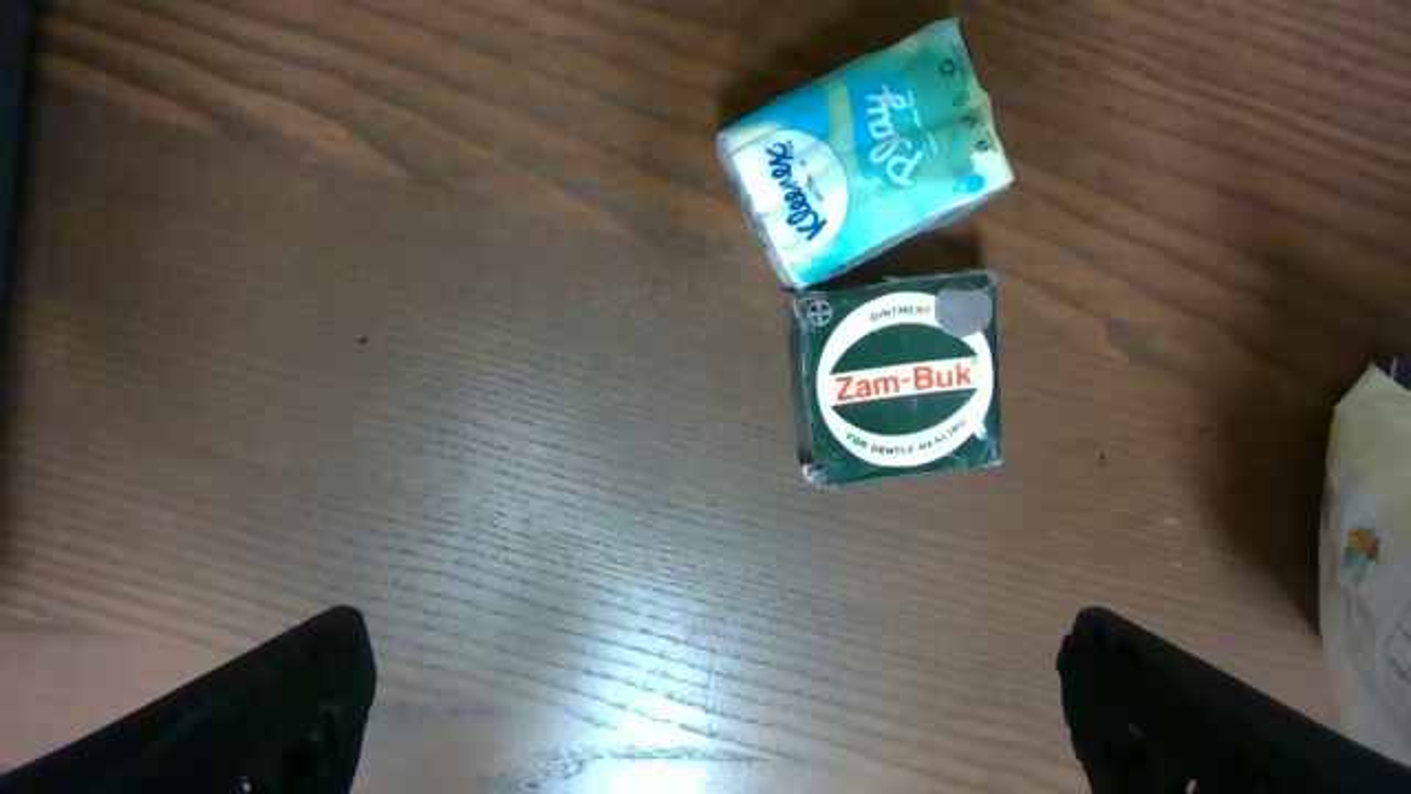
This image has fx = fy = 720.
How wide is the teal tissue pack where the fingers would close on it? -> The teal tissue pack is roughly 5.0 cm across.
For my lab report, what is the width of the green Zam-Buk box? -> The width across the green Zam-Buk box works out to 6.3 cm.
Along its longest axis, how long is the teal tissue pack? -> The longest visible dimension of the teal tissue pack is 7.6 cm.
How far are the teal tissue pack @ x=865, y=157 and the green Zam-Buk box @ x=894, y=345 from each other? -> The teal tissue pack @ x=865, y=157 and the green Zam-Buk box @ x=894, y=345 are 5.7 cm apart.
